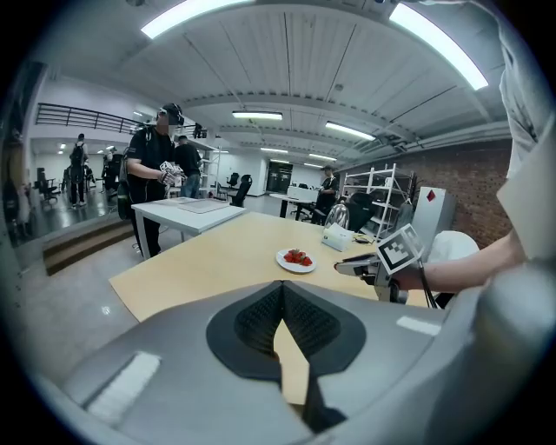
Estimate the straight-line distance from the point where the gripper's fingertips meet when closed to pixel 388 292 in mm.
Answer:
261

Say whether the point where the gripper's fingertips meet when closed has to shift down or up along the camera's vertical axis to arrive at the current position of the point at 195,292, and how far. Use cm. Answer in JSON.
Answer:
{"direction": "down", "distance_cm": 12.6}

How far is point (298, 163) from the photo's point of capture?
4864 mm

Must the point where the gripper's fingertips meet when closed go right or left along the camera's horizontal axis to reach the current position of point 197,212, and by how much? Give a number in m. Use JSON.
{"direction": "left", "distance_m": 0.557}

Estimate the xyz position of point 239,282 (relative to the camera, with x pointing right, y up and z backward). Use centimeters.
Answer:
(-11.2, -17.6, -33.1)

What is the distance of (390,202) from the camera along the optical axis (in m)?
2.909

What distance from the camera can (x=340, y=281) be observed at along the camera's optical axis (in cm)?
39.2

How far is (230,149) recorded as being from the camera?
4912mm

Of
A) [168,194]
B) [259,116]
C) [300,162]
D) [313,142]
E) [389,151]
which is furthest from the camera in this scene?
[300,162]

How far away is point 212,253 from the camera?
17.06 inches

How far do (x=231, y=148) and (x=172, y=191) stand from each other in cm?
346.5

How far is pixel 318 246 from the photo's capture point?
0.639 m

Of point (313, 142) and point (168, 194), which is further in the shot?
point (313, 142)

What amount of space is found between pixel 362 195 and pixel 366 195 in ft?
0.125

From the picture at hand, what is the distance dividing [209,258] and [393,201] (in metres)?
4.055

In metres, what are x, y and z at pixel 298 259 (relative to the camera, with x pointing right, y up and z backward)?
(0.066, -0.145, -0.456)

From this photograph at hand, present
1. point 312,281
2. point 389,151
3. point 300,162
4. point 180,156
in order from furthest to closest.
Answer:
1. point 300,162
2. point 389,151
3. point 180,156
4. point 312,281

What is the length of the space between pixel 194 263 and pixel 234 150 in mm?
5695

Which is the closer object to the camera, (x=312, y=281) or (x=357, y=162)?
(x=312, y=281)

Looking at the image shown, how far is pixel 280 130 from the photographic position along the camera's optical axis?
12.688 feet

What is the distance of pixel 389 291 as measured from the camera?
205mm

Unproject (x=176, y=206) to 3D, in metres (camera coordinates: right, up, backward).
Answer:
(-0.801, 0.099, -0.861)

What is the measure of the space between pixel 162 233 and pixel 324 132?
4.859 m

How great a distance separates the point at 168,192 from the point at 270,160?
3.850 m

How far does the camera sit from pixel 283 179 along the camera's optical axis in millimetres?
5017

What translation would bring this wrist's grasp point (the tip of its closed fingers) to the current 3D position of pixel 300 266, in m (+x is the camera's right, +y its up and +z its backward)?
(0.063, -0.113, -0.331)

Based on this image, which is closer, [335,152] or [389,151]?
[389,151]
